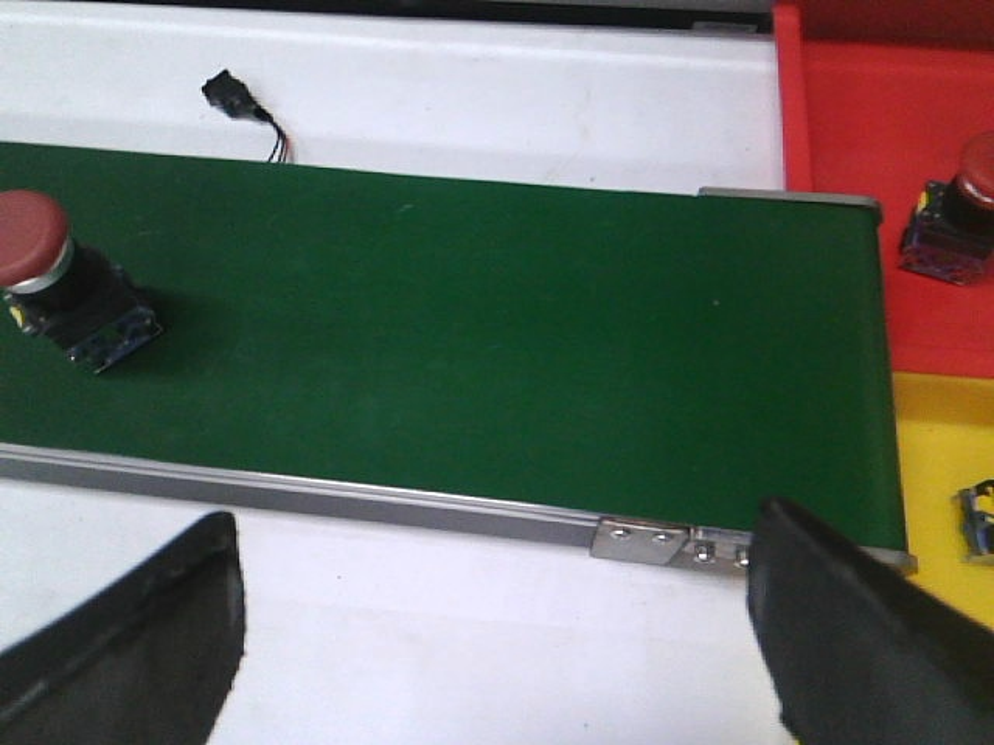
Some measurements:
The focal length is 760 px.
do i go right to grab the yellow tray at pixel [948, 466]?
Yes.
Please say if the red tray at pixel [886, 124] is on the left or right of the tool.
Right.
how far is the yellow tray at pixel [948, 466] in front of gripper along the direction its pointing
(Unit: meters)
0.214 m.
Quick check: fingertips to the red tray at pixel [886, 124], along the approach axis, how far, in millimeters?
354 mm.
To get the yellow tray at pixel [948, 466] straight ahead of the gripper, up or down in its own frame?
Down.
